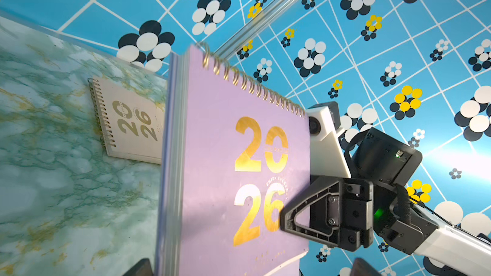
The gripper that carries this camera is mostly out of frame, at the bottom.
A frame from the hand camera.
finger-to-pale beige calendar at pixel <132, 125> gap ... 0.379 m
